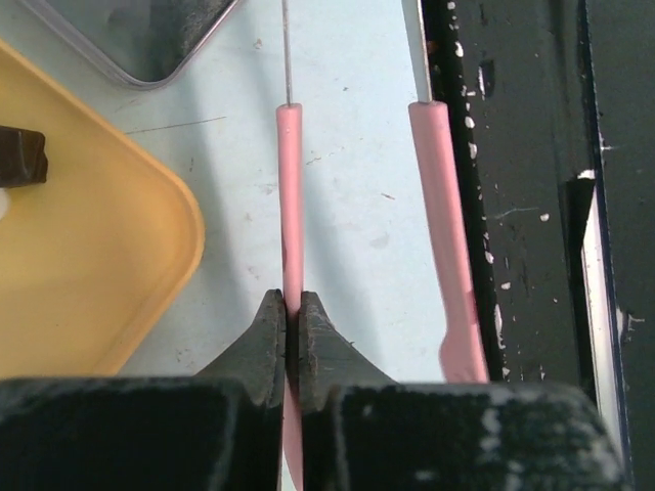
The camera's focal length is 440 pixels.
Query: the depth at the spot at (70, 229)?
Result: roughly 7.9 inches
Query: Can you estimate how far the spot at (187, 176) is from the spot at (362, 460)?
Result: roughly 7.6 inches
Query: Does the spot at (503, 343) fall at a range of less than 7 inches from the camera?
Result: no
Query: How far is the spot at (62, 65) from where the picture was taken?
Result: roughly 7.5 inches
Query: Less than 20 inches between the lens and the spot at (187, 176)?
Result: yes
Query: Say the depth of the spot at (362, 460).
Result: roughly 1.2 inches
